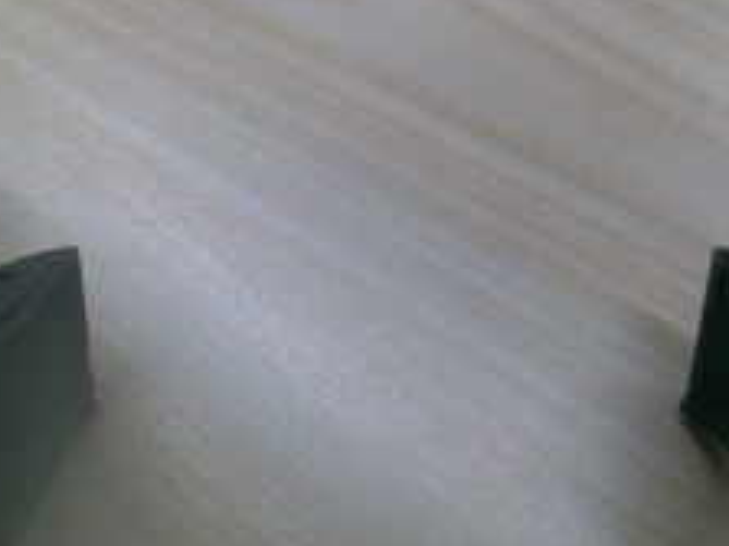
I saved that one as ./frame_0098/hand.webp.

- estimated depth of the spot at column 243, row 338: 103 mm
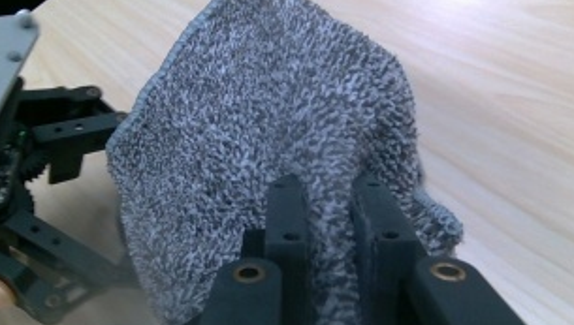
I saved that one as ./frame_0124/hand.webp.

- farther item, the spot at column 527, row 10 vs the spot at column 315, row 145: The spot at column 527, row 10
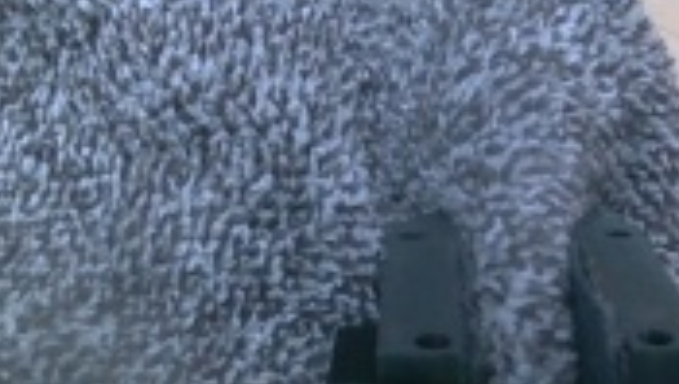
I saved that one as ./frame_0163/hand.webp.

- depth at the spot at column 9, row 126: 117 mm
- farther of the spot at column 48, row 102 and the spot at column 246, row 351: The spot at column 48, row 102
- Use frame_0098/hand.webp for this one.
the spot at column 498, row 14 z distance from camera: 133 mm
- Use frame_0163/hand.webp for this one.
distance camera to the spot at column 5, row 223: 109 mm
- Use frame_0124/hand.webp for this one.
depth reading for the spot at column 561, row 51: 227 mm
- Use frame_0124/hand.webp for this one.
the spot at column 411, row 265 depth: 75 mm
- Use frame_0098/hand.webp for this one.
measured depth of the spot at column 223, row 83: 124 mm
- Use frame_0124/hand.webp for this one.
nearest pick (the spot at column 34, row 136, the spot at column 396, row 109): The spot at column 396, row 109
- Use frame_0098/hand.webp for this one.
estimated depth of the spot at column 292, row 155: 118 mm
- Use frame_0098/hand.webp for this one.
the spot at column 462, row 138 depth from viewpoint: 120 mm
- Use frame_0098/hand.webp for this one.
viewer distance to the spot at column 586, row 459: 98 mm
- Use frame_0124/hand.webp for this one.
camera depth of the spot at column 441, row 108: 228 mm
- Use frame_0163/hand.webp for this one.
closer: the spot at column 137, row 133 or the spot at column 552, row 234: The spot at column 552, row 234
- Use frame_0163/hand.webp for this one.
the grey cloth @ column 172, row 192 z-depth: 110 mm
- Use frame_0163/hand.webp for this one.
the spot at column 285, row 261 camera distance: 101 mm
